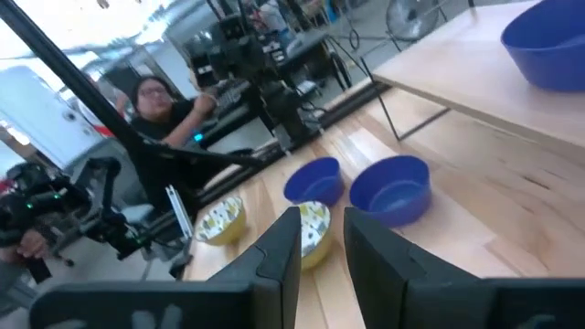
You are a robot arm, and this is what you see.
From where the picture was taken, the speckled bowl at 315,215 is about 0.477 m away.
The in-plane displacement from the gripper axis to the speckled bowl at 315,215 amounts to 0.025 m right and 0.185 m down.
